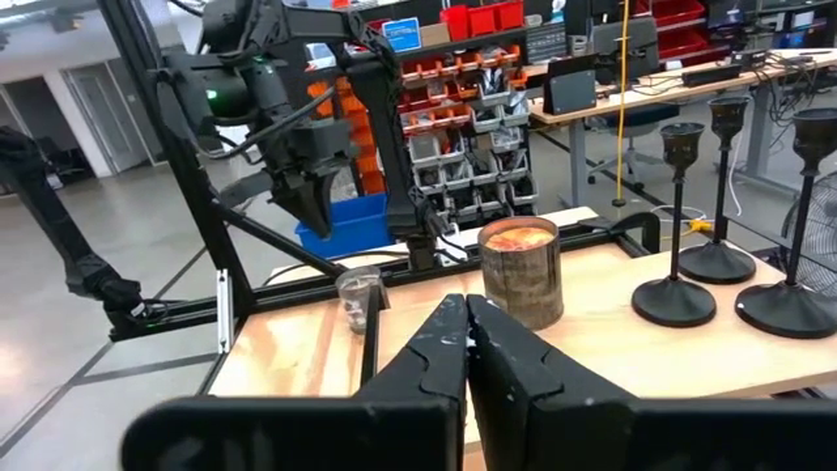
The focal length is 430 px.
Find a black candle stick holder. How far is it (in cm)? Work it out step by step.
Position in the image: (672, 302)
Opposite edges: (674, 124), (674, 326)
Span in pixels = 326 − 124 = 202 px
Real span ≈ 17.2 cm
Depth = focal length × real span / span in pixels = 430 × 17.2 / 202 = 36.6 cm
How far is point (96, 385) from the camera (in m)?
2.12
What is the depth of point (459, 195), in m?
2.55
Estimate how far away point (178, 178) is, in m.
0.72
